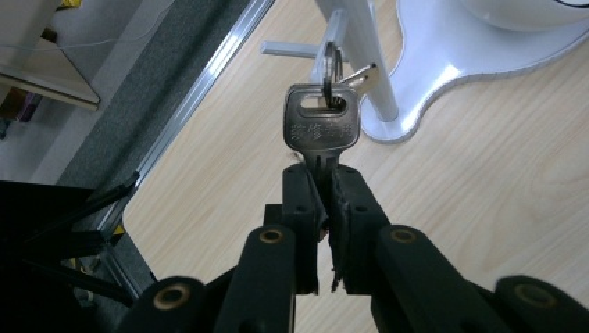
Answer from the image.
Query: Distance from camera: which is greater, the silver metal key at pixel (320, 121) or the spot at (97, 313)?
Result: The spot at (97, 313).
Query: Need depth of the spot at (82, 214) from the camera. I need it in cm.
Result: 121.4 cm.
